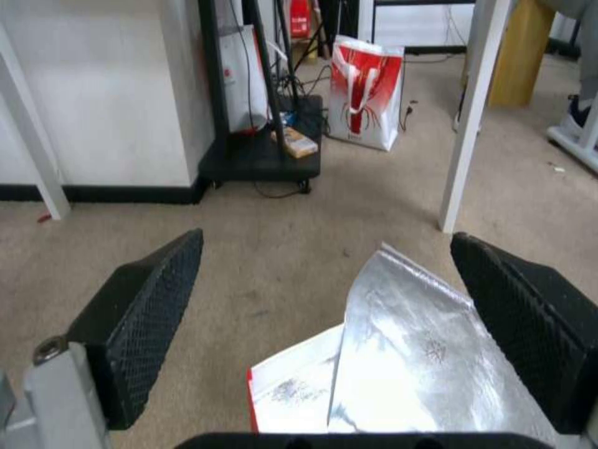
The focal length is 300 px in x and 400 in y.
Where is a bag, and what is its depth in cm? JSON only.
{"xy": [364, 105], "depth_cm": 119.4}
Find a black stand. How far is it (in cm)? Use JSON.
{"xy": [235, 158], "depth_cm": 105.2}
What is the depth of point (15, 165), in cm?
98.5
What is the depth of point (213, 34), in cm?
89.4
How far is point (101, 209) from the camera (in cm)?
99.4
